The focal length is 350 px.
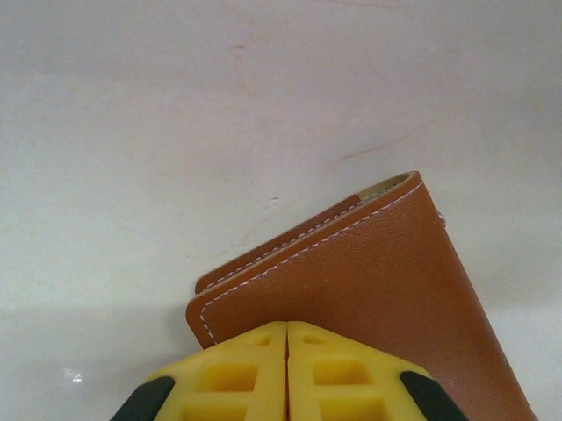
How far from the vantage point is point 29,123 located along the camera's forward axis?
8.9 centimetres

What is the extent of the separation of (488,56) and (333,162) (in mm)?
68

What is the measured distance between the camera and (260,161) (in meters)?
0.103

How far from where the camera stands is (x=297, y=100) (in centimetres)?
10.4

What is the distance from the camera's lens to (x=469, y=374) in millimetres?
100

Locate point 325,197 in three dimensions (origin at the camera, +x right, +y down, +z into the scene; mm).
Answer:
(14, -4, 108)

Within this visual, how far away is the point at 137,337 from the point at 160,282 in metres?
0.017

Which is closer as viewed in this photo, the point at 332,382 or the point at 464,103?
the point at 332,382

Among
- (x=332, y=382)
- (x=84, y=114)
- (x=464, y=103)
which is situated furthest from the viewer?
(x=464, y=103)

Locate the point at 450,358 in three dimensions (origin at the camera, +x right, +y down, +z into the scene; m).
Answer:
(0.049, 0.043, 0.098)

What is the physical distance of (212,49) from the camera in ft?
0.321

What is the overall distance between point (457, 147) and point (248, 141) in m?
0.072

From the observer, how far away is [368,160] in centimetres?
11.1

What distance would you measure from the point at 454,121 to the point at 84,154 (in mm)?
116

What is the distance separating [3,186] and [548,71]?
17.8cm

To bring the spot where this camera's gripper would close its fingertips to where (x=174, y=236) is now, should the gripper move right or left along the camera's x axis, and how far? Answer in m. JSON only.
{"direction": "left", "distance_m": 0.032}

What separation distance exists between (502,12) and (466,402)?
128 millimetres

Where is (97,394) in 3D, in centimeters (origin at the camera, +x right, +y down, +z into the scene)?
(-5.2, 5.3, 9.8)

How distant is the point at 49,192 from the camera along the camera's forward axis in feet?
0.300

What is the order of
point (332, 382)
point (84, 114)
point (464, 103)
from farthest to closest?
point (464, 103) → point (84, 114) → point (332, 382)

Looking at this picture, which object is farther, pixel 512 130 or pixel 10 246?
pixel 512 130

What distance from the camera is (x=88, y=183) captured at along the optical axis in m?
0.093

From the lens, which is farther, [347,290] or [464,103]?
[464,103]

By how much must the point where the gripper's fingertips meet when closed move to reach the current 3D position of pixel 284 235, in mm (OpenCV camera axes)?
(-1, -27, 11)

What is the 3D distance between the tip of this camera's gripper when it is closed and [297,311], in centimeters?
0.9

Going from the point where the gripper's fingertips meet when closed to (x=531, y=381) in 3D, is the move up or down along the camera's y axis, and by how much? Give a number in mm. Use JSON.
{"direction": "down", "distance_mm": 32}

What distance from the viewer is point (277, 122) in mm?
103
